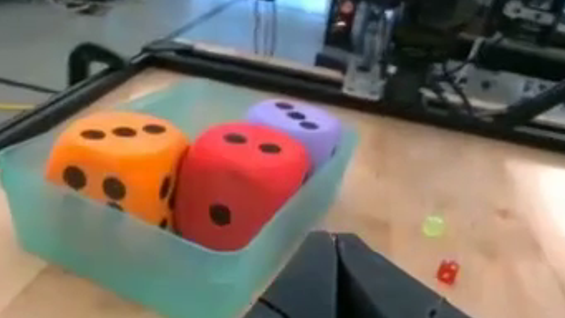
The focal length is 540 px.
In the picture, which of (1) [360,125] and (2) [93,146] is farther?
(1) [360,125]

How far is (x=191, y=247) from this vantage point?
0.298 metres

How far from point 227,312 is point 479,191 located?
35.4 centimetres

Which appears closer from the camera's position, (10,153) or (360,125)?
(10,153)

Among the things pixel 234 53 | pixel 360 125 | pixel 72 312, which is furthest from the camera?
pixel 234 53

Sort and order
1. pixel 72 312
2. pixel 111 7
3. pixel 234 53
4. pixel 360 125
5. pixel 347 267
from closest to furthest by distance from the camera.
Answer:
pixel 347 267 → pixel 72 312 → pixel 360 125 → pixel 234 53 → pixel 111 7

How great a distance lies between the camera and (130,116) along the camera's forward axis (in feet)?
1.292

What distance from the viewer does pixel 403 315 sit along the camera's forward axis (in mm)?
71

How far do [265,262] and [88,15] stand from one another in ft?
14.742

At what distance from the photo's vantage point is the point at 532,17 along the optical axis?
0.493 meters

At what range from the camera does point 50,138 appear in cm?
38.2

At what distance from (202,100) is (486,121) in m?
0.396

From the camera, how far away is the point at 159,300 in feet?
1.092

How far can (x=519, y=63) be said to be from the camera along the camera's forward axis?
1.040 m

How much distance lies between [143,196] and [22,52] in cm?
348.2

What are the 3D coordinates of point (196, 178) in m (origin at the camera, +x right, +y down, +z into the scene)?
(-0.059, 0.013, 0.367)

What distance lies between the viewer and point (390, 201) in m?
0.518

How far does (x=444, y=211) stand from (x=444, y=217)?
1.2 cm

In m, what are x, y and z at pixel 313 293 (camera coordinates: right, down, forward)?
(0.005, 0.020, 0.078)

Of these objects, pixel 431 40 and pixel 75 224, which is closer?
pixel 75 224

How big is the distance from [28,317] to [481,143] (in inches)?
22.78

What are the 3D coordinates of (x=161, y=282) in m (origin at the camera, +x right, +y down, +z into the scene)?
(-0.073, 0.074, 0.324)

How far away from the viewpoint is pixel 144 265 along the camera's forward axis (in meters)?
0.322
